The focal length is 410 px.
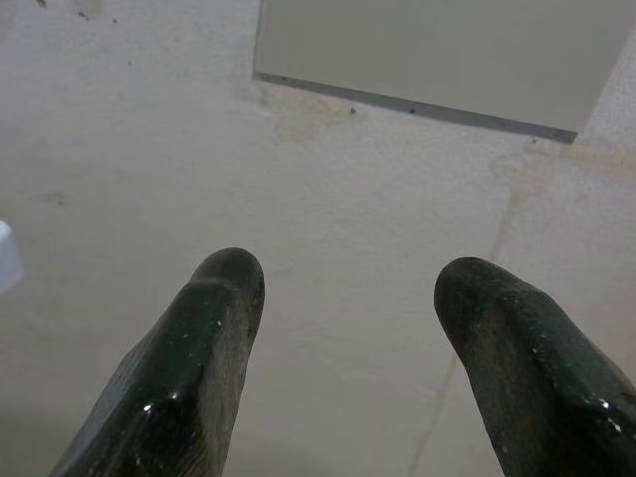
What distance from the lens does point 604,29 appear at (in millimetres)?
341

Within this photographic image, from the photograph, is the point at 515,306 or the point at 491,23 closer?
the point at 515,306

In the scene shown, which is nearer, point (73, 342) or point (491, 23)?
point (491, 23)

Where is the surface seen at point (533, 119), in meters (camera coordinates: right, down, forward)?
(0.203, -0.112, 0.379)

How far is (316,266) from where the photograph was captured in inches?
18.32

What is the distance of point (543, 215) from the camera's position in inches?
16.68

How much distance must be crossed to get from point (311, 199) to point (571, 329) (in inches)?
14.57

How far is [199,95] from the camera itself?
38.8 centimetres

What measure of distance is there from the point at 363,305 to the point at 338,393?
14.6 centimetres

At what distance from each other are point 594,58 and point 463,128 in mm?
122

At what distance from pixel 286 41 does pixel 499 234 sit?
291mm

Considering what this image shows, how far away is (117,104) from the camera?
1.304 ft

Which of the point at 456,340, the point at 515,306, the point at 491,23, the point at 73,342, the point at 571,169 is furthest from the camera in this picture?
the point at 73,342

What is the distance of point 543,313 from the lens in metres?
0.07

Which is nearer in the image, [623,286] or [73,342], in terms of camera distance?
[623,286]

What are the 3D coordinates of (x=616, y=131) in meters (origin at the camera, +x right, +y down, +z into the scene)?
(0.284, -0.102, 0.381)

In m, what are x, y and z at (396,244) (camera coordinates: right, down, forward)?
(0.086, 0.007, 0.447)

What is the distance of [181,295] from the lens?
0.248 ft

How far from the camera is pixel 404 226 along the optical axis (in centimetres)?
43.7

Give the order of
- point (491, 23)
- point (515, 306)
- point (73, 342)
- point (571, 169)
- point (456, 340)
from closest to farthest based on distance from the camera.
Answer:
1. point (515, 306)
2. point (456, 340)
3. point (491, 23)
4. point (571, 169)
5. point (73, 342)

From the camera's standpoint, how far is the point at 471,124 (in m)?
0.38

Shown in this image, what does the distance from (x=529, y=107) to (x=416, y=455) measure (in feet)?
1.63

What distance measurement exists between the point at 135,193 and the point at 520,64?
0.40 m
